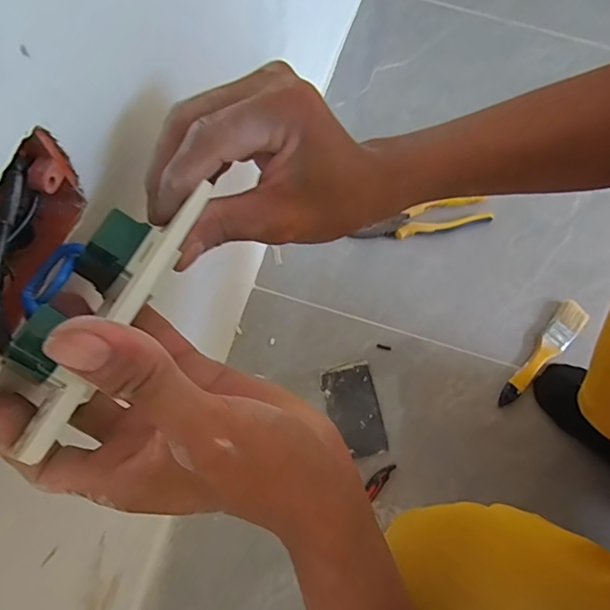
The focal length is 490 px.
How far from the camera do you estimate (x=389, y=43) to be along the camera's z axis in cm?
91.2

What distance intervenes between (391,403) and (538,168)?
41.3cm

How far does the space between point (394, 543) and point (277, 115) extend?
0.242 metres

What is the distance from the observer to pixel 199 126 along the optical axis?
0.650 ft

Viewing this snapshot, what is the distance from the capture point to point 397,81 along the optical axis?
0.780m

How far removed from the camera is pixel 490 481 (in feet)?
2.049

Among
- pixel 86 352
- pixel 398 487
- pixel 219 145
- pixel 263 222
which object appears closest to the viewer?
pixel 86 352

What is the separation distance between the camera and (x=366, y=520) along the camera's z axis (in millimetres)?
208

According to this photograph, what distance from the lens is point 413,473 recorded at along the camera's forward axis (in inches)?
24.39

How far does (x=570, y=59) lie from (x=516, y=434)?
24.69 inches

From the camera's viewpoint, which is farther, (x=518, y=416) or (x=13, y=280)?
(x=518, y=416)

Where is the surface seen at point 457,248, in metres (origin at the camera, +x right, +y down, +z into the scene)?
(0.216, -0.080, 0.692)

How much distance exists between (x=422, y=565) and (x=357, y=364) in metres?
0.392

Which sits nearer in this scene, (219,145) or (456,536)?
(219,145)

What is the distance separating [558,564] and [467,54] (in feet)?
2.451

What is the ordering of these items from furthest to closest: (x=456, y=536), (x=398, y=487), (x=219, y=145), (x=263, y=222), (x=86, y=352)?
(x=398, y=487) → (x=456, y=536) → (x=263, y=222) → (x=219, y=145) → (x=86, y=352)

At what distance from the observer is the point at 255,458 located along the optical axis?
0.165 metres

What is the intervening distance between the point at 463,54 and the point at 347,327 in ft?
1.581

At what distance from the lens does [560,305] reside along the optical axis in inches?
26.85

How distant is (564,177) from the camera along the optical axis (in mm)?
311

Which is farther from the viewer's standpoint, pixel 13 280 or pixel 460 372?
pixel 460 372

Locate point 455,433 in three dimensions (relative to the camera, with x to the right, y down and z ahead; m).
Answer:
(0.198, 0.169, 0.640)

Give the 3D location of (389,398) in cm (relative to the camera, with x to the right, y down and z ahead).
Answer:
(11.2, 12.4, 64.8)
